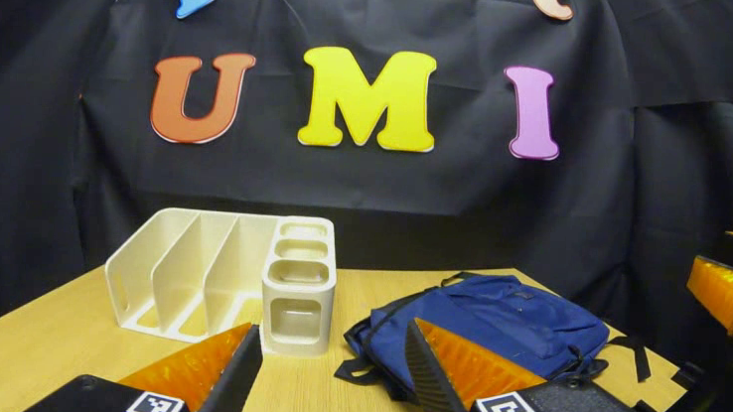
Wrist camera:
> So how far away from us is the spot at pixel (463, 400) in this picture (centimeters)?
It's 7.8 centimeters away.
> How much distance separates the camera from the spot at pixel (578, 69) (centimeters)?
Looks like 67.5 centimeters.
> Which is nearest the camera out of the spot at pixel (278, 99) and the spot at pixel (341, 338)?
The spot at pixel (341, 338), it seems.
> how far between the spot at pixel (194, 139) and the spot at pixel (86, 241)
(Unit: centimeters)
It comes to 55.1 centimeters.
> For this image, determine the depth of the spot at pixel (86, 241). (Unit: centimeters)
It's about 70.6 centimeters away.
